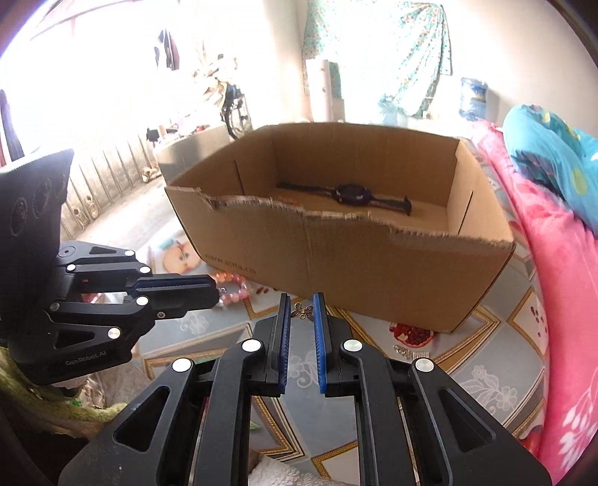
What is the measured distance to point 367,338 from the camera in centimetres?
20.6

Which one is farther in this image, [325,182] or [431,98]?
[431,98]

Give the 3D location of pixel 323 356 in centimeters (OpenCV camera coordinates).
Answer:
(0.8, 4.4, 9.1)

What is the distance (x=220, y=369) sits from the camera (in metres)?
0.08

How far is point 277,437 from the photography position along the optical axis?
0.487 feet

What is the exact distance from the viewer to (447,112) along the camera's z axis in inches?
58.19

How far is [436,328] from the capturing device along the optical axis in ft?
0.61

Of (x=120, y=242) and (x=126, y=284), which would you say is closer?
(x=126, y=284)

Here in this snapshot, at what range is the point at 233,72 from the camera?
5.266 ft

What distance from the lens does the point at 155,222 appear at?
1.37 meters

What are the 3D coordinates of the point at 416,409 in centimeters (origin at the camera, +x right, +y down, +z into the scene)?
(4.2, 6.0, 6.6)

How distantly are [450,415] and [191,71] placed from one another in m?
2.93

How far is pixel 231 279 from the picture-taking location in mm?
275

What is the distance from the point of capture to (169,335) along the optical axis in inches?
9.07

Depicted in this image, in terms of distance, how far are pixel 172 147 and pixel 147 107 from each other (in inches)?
54.04

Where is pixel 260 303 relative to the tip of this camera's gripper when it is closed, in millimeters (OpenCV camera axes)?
(-51, 21, 123)

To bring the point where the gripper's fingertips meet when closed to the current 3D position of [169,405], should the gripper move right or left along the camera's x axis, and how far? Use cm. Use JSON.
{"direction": "left", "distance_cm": 4.8}

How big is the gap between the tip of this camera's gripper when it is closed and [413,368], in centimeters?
6.8

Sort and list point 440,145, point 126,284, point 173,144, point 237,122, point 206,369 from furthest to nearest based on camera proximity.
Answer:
point 237,122, point 173,144, point 440,145, point 126,284, point 206,369

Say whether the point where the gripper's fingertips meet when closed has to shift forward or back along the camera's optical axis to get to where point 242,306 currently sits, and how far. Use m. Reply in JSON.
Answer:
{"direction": "forward", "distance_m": 0.122}

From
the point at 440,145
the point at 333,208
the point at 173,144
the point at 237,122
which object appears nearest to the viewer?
the point at 440,145

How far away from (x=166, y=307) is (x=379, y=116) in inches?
83.36

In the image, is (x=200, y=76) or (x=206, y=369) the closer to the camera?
(x=206, y=369)

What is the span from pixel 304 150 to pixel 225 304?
26.0 cm

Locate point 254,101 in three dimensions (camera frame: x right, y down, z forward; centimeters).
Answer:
(-43.0, -127.6, 164.8)

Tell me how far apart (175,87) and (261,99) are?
4.372 feet

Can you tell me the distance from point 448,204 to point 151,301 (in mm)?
389
